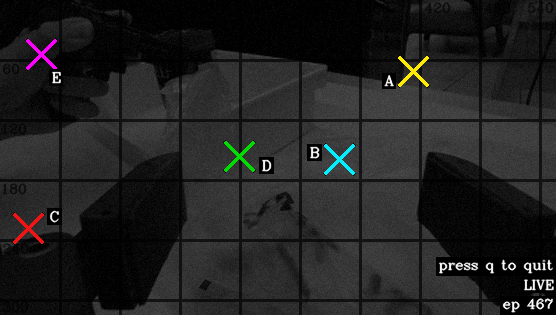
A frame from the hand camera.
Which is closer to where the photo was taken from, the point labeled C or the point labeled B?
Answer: point labeled B
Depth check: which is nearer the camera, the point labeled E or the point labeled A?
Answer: point labeled E
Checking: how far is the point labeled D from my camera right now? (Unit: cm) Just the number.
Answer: 31.9
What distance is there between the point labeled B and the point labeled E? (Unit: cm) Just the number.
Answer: 25.5
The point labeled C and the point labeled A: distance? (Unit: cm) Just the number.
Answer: 287.4
